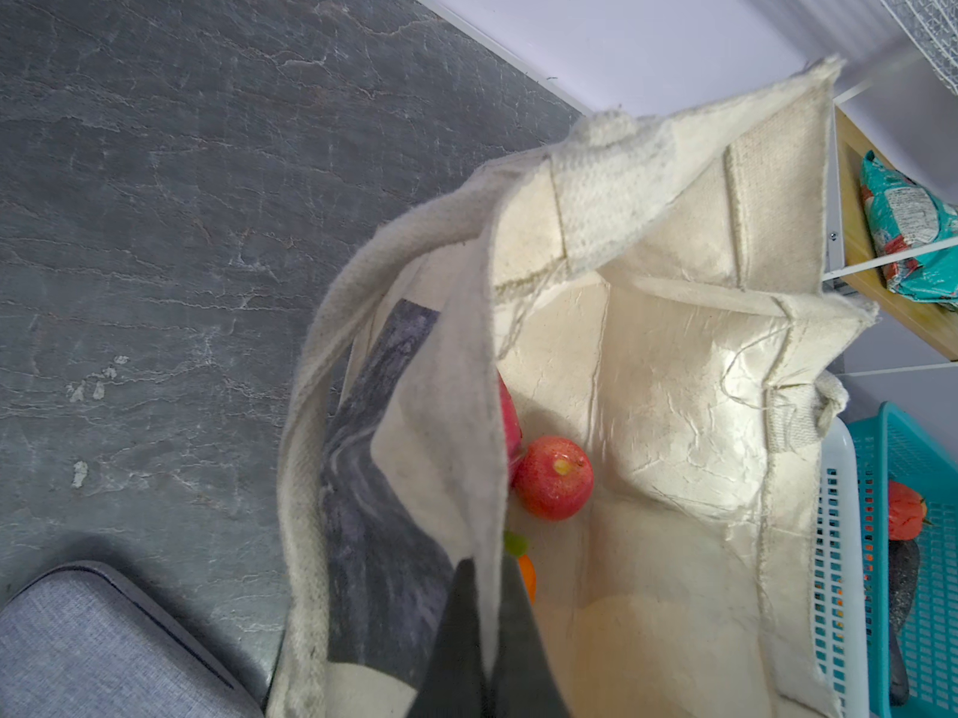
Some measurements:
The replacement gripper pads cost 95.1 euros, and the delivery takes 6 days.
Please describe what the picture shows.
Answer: The picture shows a view from above into an open cream-coloured bag holding several fruit-like items, with a dark grey surface to the left and plastic baskets to the right.
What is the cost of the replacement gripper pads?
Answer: 95.1 euros
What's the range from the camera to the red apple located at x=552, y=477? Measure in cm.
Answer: 30.4
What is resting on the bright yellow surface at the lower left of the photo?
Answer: The surface there is dark grey rather than bright yellow, and a grey-blue fabric-covered item rests on it.
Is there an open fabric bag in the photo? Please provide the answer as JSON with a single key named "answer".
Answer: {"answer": "yes"}
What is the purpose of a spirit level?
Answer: A spirit level is used to check whether a surface is horizontal or vertical.
